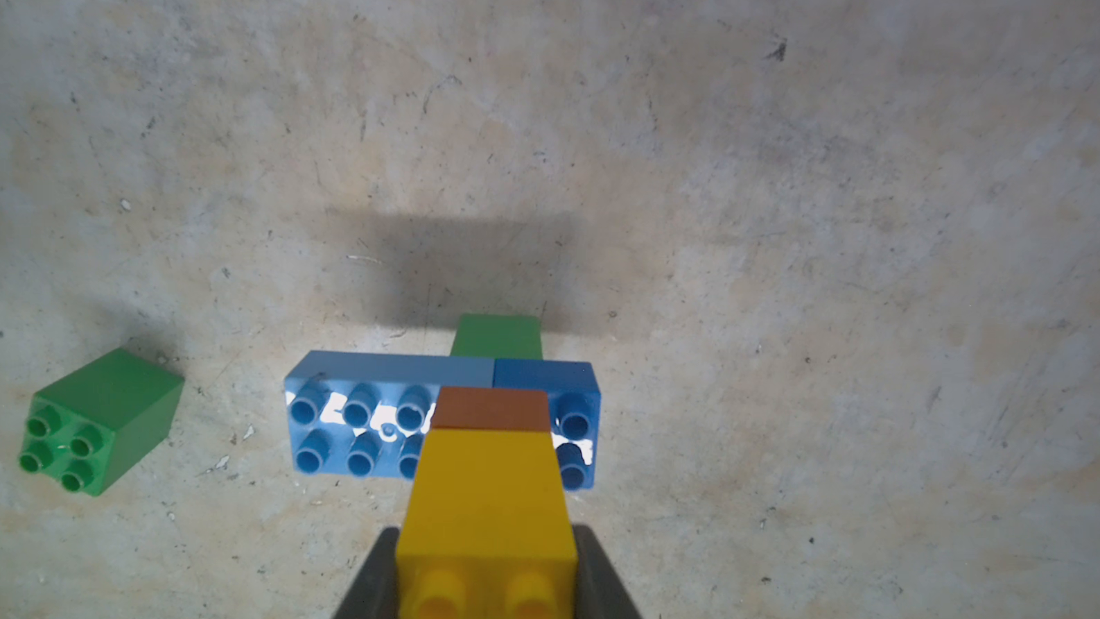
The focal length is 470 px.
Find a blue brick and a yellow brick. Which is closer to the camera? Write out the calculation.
Blue brick: pixel (353, 429), depth ≈ 14.0 cm
Yellow brick: pixel (486, 551), depth ≈ 8.0 cm
Compare the depths: 8.0 < 14.0
Answer: yellow brick
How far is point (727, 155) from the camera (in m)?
0.17
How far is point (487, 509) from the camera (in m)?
0.09
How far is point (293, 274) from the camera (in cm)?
19.6
